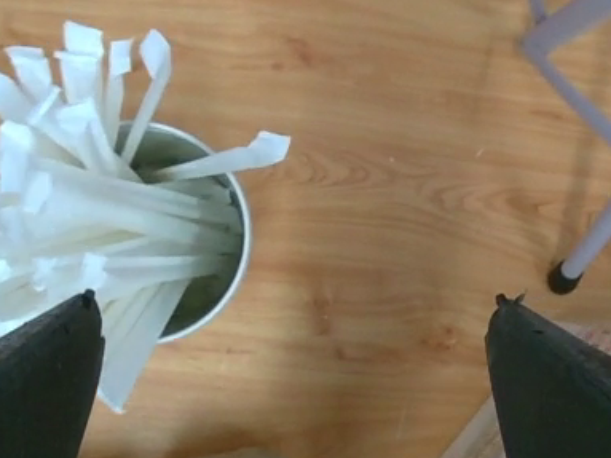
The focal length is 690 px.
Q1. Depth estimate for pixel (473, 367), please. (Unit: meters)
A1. 0.488 m

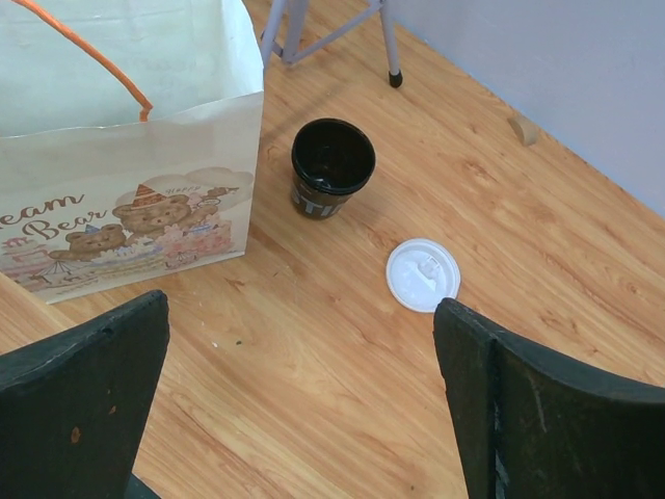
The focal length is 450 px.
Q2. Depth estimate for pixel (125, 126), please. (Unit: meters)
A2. 0.242 m

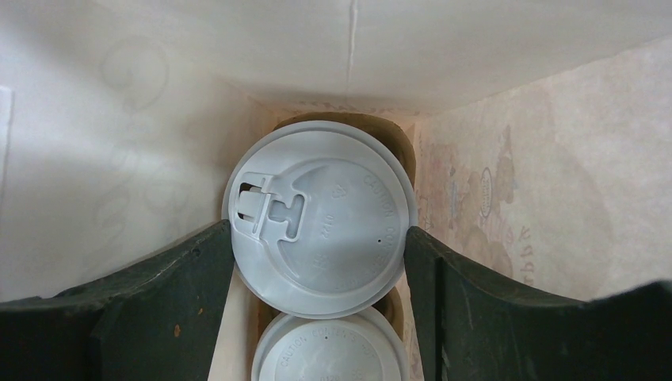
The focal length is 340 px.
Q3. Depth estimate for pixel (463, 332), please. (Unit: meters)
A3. 0.078 m

